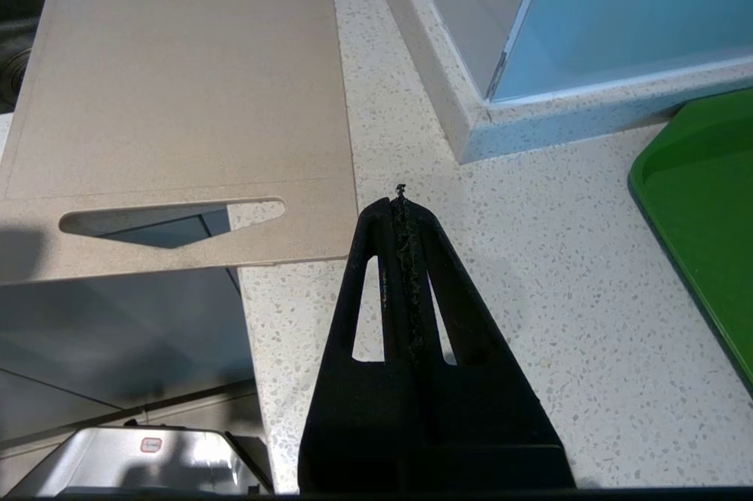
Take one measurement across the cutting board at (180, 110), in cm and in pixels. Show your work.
True size ≈ 25.2 cm
Edges: (12, 123), (345, 98)
Size in the image = √((345 - 12)² + (123 - 98)²) = 334 px
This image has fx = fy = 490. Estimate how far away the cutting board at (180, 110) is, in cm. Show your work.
Distance from the camera = focal length × true size / size in the image = 490 × 25.2 / 334 = 37.0 cm
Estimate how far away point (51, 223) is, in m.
0.32
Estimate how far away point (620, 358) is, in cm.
30.2
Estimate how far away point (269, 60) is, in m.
0.40
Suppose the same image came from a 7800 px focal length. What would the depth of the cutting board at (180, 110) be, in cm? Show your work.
Distance from the camera = focal length × true size / size in the image = 7800 × 25.2 / 334 = 588.5 cm
